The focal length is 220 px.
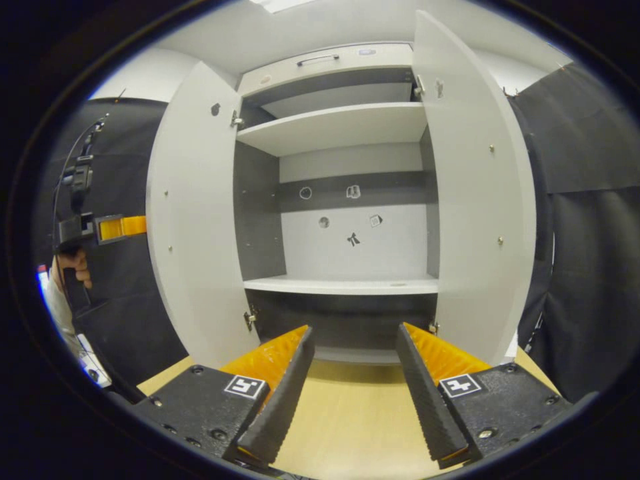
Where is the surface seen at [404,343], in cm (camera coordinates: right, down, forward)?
(5.4, 7.9, 11.9)

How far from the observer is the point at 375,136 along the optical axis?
53.3 cm

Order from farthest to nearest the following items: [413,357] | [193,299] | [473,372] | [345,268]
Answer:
[345,268] > [193,299] > [413,357] > [473,372]

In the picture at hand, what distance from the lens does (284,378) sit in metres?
0.084

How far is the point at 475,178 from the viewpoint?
0.593ft

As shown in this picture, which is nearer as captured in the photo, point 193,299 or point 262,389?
point 262,389

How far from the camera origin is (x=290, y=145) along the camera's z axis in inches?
24.03

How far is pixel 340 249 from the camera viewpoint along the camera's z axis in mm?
728

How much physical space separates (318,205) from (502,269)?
635 millimetres

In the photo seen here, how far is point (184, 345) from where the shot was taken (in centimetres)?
34.7

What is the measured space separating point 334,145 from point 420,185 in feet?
1.019

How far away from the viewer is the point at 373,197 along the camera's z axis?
0.660 m

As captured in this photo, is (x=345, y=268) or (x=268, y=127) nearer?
(x=268, y=127)

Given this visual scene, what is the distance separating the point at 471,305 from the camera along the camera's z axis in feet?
0.653

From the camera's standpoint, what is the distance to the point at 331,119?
43.3 centimetres

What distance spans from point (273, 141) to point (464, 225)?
1.871 ft

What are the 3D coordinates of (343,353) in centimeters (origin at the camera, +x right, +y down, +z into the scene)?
(5.8, 37.2, 53.9)

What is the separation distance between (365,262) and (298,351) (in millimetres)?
618

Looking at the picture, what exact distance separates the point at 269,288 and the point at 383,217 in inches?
16.74

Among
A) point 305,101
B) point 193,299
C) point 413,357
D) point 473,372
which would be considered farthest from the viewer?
point 305,101

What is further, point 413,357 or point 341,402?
point 341,402

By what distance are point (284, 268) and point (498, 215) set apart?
2.381 feet

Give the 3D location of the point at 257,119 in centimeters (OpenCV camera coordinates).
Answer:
(-21.7, -43.6, 56.4)
